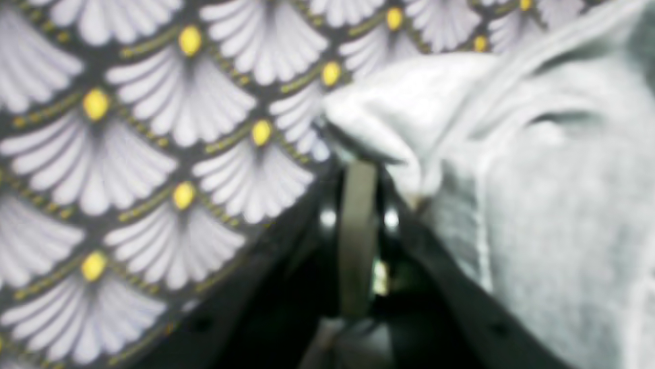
Taking depth into account, what's the distance between pixel (4, 214) and pixel (403, 50)?
11.0 centimetres.

How far is pixel (313, 101) to pixel (165, 40)?
3.9 centimetres.

Find the depth of pixel (313, 101).
10.7 centimetres.

Q: distance between pixel (75, 61) and pixel (200, 291)?
6.2 centimetres.

From the camera, how far is pixel (403, 50)?
11.5 centimetres.

